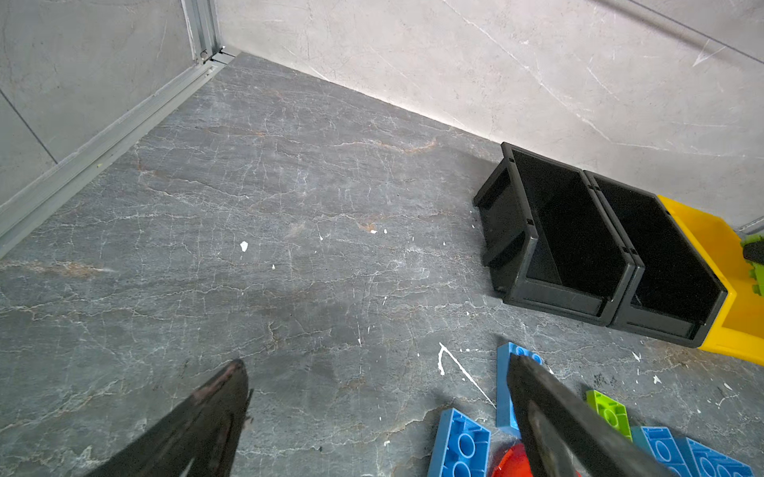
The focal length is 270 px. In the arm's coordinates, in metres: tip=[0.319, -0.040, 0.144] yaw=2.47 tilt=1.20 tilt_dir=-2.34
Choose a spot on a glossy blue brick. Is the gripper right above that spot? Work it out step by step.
Glossy blue brick: pixel (653, 439)
Where the gripper would land: (331, 429)
Offset right in the image ~ 0.274 m
Offset up in the image ~ -0.004 m
Image right, in the arm's axes = (cos(yaw), sin(yaw)) = (cos(2.47), sin(2.47)) = (-0.783, 0.622)
Image up, in the arm's axes = (-sin(yaw), cos(yaw)) = (-0.622, -0.783)
Move = offset right * image right + offset up * image up = 0.274 * (-0.783, 0.622) + (-0.004) * (-0.622, -0.783) = (-0.212, 0.174) m
New position = tip + move = (0.319, -0.040) + (-0.212, 0.174) = (0.107, 0.134) m
Distance to move = sqrt((-0.212)**2 + 0.174**2) = 0.274 m
Lined up (within 0.02 m)? 0.274 >= 0.02, so no
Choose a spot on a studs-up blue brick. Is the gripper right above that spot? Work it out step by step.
Studs-up blue brick: pixel (462, 439)
Where the gripper would land: (331, 429)
Offset right in the image ~ 0.095 m
Offset up in the image ~ -0.005 m
Image right, in the arm's axes = (cos(yaw), sin(yaw)) = (cos(2.47), sin(2.47)) = (-0.783, 0.622)
Image up, in the arm's axes = (-sin(yaw), cos(yaw)) = (-0.622, -0.783)
Move = offset right * image right + offset up * image up = 0.095 * (-0.783, 0.622) + (-0.005) * (-0.622, -0.783) = (-0.071, 0.063) m
New position = tip + move = (0.319, -0.040) + (-0.071, 0.063) = (0.248, 0.023) m
Distance to move = sqrt((-0.071)**2 + 0.063**2) = 0.095 m
Lined up (within 0.02 m)? 0.095 >= 0.02, so no
